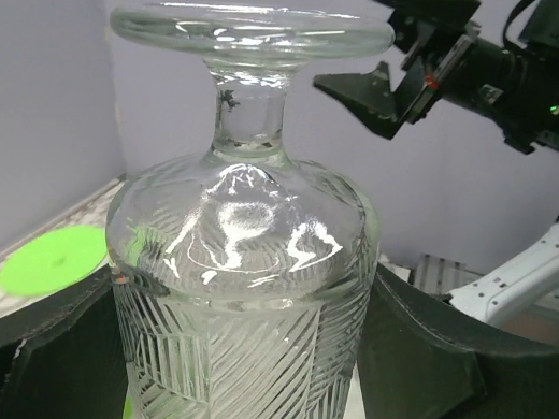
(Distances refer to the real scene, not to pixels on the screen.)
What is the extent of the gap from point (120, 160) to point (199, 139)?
0.25 meters

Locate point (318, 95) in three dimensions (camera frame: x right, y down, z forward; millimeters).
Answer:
(73, -215, 791)

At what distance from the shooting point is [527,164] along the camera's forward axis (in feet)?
2.36

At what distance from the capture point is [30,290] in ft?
0.88

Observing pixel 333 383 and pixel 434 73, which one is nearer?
pixel 333 383

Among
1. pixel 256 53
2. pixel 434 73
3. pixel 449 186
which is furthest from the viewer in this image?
pixel 449 186

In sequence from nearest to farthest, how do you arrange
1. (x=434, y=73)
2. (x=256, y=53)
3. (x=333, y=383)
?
(x=256, y=53) < (x=333, y=383) < (x=434, y=73)

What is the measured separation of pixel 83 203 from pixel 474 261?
0.84 meters

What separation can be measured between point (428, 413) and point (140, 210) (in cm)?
7.2

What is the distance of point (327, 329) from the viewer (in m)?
0.10

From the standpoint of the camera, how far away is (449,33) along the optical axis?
32.9cm

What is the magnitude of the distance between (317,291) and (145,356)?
0.146 ft

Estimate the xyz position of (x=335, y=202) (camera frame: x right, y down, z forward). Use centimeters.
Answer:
(1.4, -0.2, 10.5)

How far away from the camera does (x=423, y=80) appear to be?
341 mm

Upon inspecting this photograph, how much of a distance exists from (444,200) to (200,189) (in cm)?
78.3

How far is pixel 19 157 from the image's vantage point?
77.3 cm

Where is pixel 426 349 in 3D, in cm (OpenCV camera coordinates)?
(2.6, 2.5, 7.6)

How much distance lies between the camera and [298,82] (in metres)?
0.79

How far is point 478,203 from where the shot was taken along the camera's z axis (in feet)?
2.57

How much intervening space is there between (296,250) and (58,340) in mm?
51

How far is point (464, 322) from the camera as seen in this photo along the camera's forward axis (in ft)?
0.28

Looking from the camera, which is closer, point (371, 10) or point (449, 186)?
point (371, 10)

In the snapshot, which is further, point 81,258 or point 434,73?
point 434,73
